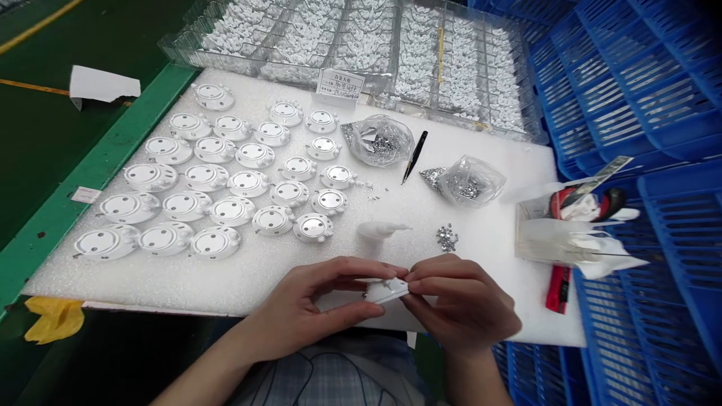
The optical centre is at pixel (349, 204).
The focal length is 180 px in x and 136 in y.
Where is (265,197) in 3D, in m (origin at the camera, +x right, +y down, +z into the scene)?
(-0.099, -0.011, 0.211)

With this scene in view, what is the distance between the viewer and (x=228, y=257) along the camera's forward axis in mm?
187

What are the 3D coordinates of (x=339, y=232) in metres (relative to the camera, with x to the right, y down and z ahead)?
(-0.012, 0.045, 0.213)

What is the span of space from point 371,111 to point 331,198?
0.204m

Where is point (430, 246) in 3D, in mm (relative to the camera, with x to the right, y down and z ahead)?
(100, 71, 224)

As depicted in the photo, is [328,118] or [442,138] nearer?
[328,118]

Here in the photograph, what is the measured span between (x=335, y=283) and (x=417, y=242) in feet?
0.383

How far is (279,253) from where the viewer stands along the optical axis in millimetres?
196

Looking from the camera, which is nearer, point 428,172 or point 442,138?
point 428,172

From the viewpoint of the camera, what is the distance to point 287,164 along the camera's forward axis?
0.690ft

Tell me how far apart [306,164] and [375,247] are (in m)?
0.156

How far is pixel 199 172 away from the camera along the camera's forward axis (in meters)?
0.192

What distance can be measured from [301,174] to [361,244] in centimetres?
13.2

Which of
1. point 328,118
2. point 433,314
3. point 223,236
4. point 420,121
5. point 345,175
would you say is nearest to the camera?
point 433,314

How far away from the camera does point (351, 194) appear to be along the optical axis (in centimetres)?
23.1

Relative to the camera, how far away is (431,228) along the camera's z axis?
0.232 m

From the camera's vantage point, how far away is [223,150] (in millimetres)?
203

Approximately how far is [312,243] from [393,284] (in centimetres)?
10.5

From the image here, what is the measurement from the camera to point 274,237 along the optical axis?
0.200 metres

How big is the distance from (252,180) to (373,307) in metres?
0.194

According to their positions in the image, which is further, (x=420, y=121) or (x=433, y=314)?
(x=420, y=121)

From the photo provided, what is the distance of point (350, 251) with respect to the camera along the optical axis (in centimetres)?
20.8

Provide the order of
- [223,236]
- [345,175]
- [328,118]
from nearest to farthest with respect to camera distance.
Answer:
1. [223,236]
2. [345,175]
3. [328,118]
